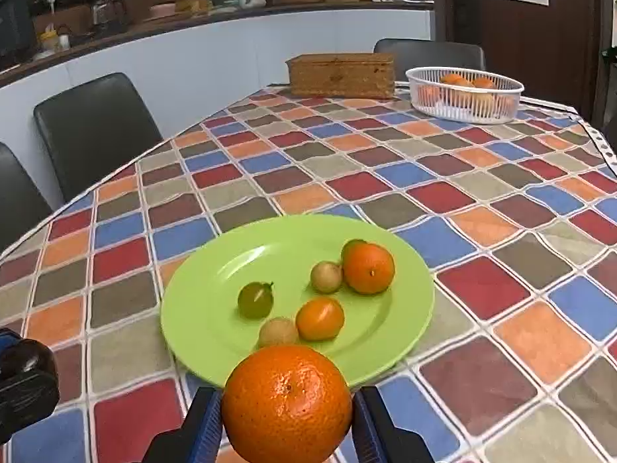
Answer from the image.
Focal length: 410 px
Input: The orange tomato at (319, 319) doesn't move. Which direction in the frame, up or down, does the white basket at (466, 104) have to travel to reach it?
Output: down
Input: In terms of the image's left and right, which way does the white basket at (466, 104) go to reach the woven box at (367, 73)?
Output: left
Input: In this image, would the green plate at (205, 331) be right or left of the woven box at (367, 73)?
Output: left
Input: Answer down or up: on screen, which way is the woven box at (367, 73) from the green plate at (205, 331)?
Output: up
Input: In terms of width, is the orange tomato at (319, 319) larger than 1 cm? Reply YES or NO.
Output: YES
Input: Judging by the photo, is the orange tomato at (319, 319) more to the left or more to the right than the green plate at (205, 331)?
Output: right
